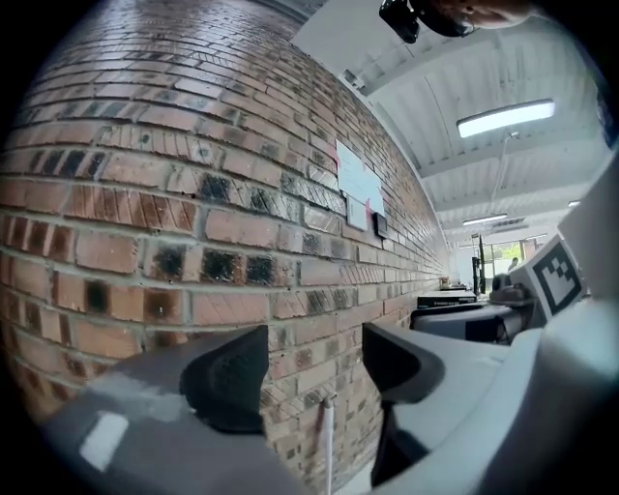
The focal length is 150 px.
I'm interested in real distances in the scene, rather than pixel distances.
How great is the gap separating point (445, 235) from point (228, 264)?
17.104ft

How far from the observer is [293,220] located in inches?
11.05

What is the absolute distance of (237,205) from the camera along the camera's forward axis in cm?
21.4

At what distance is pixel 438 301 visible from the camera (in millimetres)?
705

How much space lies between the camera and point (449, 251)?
3.679 metres

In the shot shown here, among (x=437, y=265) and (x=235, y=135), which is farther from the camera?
(x=437, y=265)

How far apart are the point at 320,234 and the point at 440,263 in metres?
2.702

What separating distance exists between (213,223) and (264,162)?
0.513 feet

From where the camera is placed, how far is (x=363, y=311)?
1.299 ft

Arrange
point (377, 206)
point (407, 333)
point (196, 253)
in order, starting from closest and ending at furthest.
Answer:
point (407, 333), point (196, 253), point (377, 206)

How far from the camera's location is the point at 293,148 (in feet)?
0.992

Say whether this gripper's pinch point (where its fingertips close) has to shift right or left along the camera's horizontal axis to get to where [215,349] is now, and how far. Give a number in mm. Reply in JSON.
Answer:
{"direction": "left", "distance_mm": 51}

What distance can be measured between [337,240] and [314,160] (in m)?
0.218

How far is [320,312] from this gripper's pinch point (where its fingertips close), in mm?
201

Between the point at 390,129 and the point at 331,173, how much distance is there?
147.2 cm

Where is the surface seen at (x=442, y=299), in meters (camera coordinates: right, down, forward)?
(0.762, 0.282, 0.691)

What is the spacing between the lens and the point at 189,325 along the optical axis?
14.9 cm

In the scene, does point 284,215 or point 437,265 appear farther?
point 437,265

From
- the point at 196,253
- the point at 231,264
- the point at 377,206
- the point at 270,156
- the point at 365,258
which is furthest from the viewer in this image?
the point at 377,206

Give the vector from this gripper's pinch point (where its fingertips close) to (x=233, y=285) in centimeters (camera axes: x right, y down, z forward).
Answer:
(-12.9, -0.4, 8.8)

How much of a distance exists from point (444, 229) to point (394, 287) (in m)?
4.410

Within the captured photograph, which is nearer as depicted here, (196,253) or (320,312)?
(196,253)

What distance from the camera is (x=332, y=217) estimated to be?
1.165 feet

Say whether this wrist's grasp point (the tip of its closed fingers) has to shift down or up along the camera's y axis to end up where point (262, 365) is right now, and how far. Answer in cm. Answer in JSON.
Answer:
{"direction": "down", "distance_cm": 1.8}

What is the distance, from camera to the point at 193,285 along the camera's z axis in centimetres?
16.3

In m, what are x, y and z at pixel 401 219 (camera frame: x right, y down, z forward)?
(0.481, -0.180, 0.734)

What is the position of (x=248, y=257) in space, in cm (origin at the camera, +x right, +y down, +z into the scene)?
(-10.5, 0.8, 21.8)
